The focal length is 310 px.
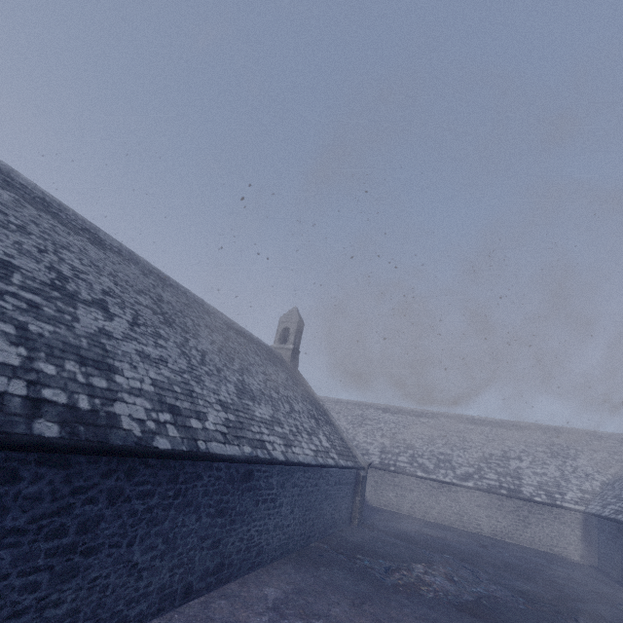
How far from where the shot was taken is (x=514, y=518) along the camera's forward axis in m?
21.7

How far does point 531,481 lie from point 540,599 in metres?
14.6

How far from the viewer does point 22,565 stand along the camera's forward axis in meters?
4.05

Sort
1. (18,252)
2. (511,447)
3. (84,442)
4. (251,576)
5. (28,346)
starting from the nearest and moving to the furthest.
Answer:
1. (84,442)
2. (28,346)
3. (18,252)
4. (251,576)
5. (511,447)

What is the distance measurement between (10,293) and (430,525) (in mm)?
26027

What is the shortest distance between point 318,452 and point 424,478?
51.4ft

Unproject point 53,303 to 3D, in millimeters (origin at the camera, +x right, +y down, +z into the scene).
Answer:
(-5192, -166, 6258)

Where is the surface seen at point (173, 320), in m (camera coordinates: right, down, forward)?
(-4.78, 0.32, 10.80)

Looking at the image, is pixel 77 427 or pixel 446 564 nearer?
pixel 77 427

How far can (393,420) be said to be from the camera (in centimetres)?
3200

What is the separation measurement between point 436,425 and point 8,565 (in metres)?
32.1

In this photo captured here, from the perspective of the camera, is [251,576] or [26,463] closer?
[26,463]

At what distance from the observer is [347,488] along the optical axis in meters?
16.3

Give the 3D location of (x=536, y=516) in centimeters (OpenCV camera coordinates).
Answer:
(1544, 1404, 2134)

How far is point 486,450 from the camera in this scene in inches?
1046

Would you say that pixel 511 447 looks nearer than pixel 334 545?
No

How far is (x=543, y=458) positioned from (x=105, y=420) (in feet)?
102

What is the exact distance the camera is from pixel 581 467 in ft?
77.5

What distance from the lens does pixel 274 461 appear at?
939cm

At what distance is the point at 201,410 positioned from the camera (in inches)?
312

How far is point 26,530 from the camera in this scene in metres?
4.09

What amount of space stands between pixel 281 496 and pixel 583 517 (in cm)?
2279

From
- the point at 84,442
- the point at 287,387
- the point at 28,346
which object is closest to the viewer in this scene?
the point at 84,442
